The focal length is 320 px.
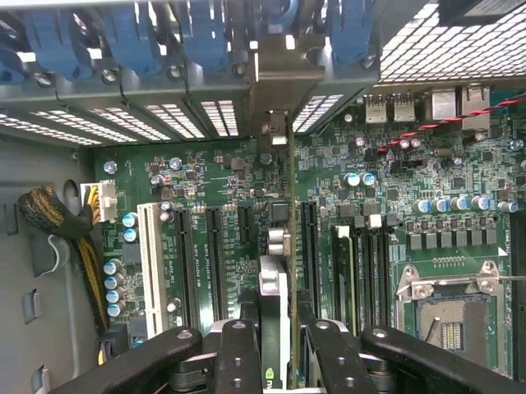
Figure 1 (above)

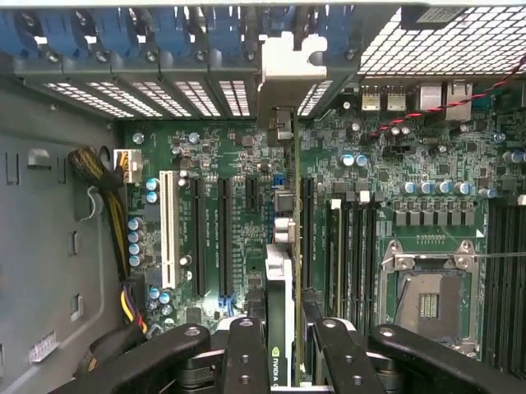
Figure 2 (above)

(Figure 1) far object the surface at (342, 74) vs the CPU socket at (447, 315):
the CPU socket at (447, 315)
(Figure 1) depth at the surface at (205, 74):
103 mm
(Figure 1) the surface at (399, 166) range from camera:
214 mm
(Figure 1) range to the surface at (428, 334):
215 mm
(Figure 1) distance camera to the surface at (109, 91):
102 mm
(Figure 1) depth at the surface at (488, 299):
220 mm
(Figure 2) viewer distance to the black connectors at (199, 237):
244 mm
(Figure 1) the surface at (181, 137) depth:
193 mm
